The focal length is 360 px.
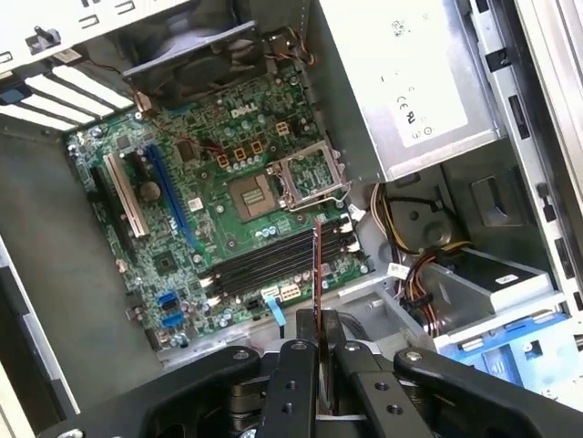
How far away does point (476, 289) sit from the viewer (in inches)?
9.72

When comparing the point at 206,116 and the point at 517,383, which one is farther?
the point at 206,116

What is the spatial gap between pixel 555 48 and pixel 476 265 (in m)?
0.157

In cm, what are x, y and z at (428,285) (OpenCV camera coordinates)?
(13.5, 6.1, 35.6)

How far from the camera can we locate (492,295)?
0.756 ft

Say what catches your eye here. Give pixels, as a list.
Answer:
- ram (317, 269)

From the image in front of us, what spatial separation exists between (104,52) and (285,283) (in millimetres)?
249

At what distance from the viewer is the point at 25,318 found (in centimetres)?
21.8

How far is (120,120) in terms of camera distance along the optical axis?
358mm

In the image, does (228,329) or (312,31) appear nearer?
(312,31)

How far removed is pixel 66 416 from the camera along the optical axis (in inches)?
8.81

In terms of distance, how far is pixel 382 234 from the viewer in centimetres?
38.0

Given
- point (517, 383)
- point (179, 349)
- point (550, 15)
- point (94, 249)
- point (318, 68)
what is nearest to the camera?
point (550, 15)

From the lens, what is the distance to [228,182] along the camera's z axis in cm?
36.4

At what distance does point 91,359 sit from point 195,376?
244 millimetres

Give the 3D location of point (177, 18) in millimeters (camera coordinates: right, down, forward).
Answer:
(-70, -124, 216)

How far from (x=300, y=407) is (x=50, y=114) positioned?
1.105ft

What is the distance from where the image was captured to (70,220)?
0.329 meters
